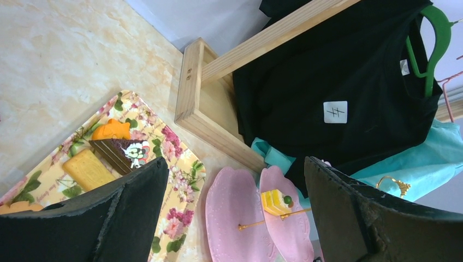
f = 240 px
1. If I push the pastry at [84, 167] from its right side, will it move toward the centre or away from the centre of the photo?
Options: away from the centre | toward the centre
away from the centre
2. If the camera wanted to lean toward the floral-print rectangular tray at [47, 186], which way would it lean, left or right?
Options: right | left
left
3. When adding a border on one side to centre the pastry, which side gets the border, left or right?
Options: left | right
left
